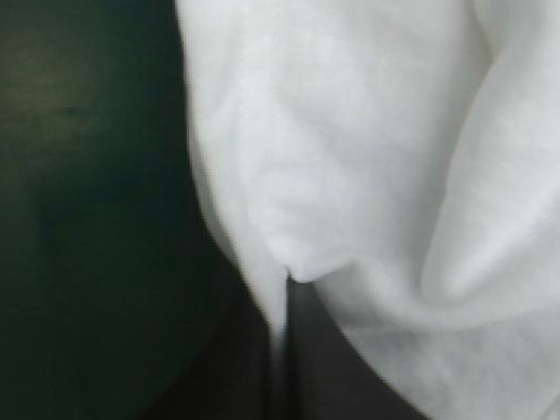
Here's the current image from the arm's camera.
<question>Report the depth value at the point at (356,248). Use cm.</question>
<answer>11.3 cm.</answer>
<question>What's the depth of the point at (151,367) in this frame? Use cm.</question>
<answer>Roughly 13.3 cm from the viewpoint.</answer>
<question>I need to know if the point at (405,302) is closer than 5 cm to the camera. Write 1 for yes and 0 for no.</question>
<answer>0</answer>
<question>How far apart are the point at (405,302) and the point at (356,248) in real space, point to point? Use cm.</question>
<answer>Somewhere around 1.5 cm.</answer>
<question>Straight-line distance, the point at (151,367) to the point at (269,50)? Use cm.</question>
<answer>Around 8.1 cm, point to point.</answer>
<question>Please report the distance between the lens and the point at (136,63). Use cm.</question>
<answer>10.2 cm from the camera.</answer>
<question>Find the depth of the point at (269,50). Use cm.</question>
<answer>Somewhere near 10.5 cm.</answer>
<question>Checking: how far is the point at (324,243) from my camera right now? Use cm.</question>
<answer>Roughly 11.3 cm.</answer>
